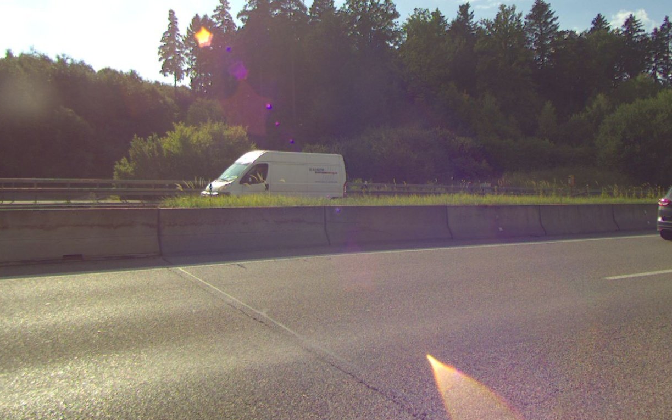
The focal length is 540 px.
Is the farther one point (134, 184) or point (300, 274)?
point (134, 184)

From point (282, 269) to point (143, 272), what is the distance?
215 cm

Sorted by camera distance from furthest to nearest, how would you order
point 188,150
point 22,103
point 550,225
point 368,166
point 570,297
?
point 22,103, point 188,150, point 368,166, point 550,225, point 570,297

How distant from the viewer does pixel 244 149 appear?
3564cm

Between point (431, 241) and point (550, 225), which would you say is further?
point (550, 225)

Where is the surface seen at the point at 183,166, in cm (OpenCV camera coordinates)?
(-909, -251, 3187)

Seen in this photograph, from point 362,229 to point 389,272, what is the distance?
3578 mm

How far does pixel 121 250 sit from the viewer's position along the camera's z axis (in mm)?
9197

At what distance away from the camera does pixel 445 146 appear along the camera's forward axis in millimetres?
59953

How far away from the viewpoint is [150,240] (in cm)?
957

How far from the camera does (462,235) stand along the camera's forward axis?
44.5ft

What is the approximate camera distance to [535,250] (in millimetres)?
11587

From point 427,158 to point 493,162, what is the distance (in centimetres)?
911

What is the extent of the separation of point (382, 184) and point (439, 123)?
2121 inches

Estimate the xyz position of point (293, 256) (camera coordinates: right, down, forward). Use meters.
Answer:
(-0.79, 0.80, 9.89)

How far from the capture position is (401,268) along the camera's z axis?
8.89 meters

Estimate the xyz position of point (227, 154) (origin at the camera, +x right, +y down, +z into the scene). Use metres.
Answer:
(-7.09, -3.51, 34.87)

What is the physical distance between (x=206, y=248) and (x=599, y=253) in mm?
7893

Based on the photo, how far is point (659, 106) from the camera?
6072 cm

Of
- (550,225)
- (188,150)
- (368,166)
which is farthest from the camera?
(188,150)

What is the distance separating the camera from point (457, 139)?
6230 centimetres

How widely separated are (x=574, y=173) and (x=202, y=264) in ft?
176
